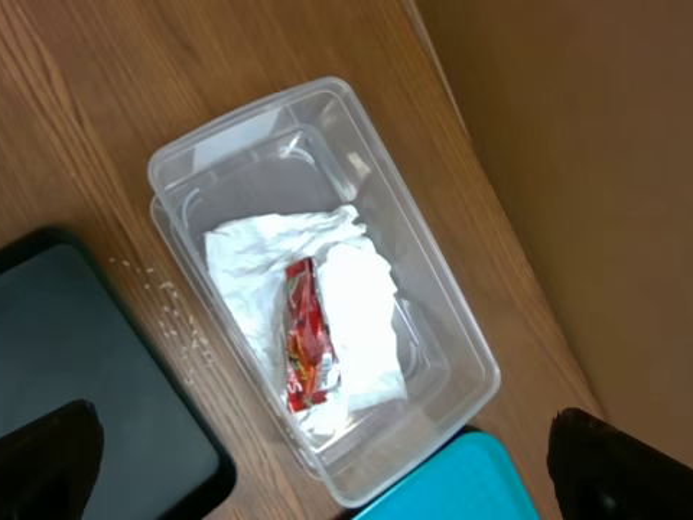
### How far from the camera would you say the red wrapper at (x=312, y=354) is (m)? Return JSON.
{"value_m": 0.42}

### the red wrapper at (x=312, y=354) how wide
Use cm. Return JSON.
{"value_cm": 4}

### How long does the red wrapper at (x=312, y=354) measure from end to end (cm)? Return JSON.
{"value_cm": 13}

